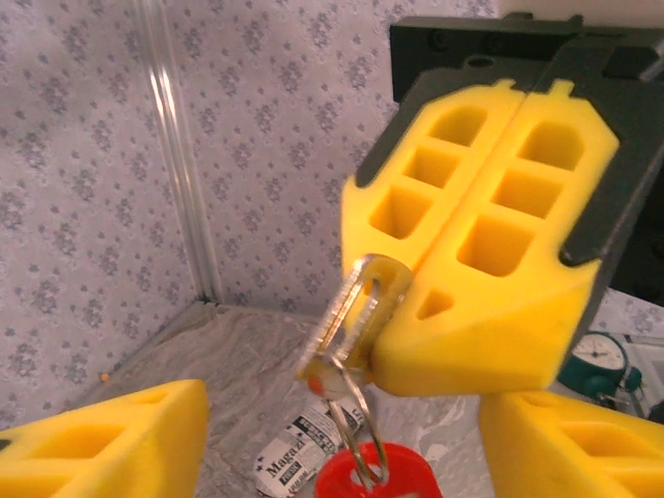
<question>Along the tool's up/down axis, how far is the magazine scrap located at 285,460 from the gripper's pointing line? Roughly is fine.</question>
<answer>0.34 m down</answer>
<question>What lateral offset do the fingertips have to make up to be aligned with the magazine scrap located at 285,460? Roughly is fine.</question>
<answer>0.06 m to the left</answer>
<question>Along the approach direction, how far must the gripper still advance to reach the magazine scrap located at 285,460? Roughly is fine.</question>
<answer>0.24 m</answer>
